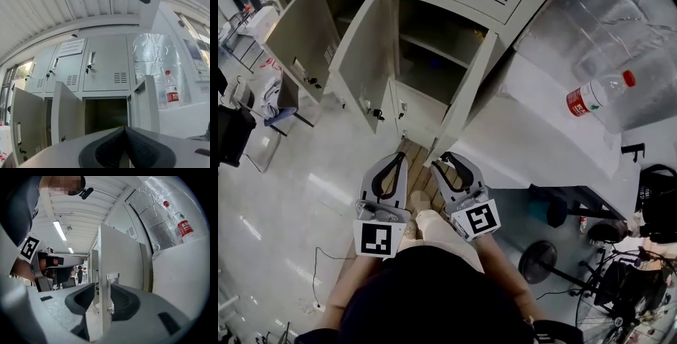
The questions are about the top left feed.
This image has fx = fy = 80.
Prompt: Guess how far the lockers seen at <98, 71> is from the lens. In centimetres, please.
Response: 47.0 cm

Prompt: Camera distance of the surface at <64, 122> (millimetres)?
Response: 215 mm

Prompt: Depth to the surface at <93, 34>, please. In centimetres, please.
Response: 126.4 cm

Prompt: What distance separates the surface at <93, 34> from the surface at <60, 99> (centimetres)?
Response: 137.1 cm

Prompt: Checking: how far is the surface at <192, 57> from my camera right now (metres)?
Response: 0.788 m

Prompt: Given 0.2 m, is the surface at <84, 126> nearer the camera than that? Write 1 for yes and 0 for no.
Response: 0

